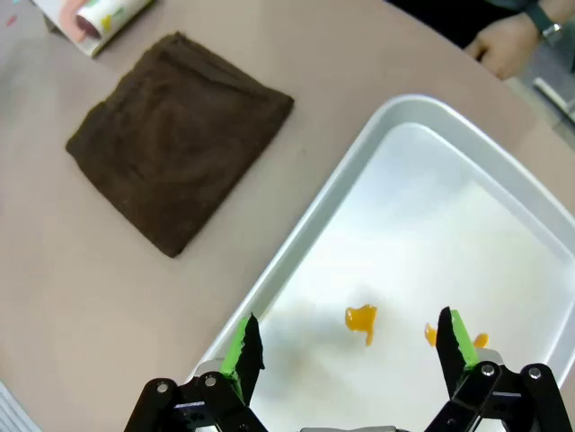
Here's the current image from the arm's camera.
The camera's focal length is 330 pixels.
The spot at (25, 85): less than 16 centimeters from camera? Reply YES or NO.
NO.
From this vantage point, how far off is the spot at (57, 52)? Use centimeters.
Around 28.7 centimeters.
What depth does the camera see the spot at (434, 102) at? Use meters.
Its depth is about 0.237 meters.
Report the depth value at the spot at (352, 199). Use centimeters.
Close to 25.1 centimeters.
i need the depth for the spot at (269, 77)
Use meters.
Depth: 0.271 meters.
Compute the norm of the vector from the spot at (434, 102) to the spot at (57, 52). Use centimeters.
Just about 41.4 centimeters.
